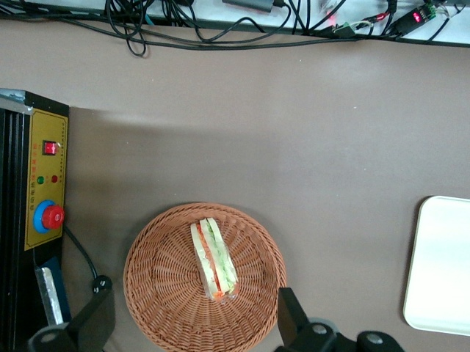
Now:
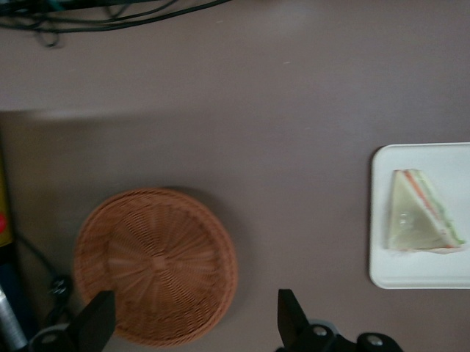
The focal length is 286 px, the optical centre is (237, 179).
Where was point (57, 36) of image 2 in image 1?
[146, 47]
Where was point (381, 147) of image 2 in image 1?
[429, 197]
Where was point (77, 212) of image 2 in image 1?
[130, 215]
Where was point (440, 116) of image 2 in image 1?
out of view
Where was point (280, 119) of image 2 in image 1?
[340, 156]
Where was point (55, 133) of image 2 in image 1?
[123, 135]
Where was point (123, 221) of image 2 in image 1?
[177, 231]
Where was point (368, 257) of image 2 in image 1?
[403, 298]
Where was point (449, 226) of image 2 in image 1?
out of view
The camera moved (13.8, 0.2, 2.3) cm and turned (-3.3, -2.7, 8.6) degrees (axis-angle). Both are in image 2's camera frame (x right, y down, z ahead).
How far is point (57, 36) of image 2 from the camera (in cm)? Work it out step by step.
Same point in image 1: (146, 47)
Lens distortion: small
Corrected for the turn = (146, 47) rotated by (3.3, 2.7, -8.6) degrees = (138, 43)
Shift in x = 138 - 57 = 81 px
Pixels from centre = 138 - 237 = -99 px
Depth = (focal length * move right - pixels from centre * move ahead) / shift = (286 * 13.8 - (-99) * 2.3) / 81 = (3946.8 - (-227.7)) / 81 = 4174.5 / 81 = 51.5 cm
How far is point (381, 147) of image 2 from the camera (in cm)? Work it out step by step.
Same point in image 1: (429, 197)
Lens distortion: small
Corrected for the turn = (429, 197) rotated by (3.3, 2.7, -8.6) degrees = (449, 150)
Shift in x = 449 - 381 = 68 px
Pixels from centre = 449 - 237 = 212 px
Depth = (focal length * move right - pixels from centre * move ahead) / shift = (286 * 13.8 - 212 * 2.3) / 68 = (3946.8 - 487.6) / 68 = 3459.2 / 68 = 50.9 cm
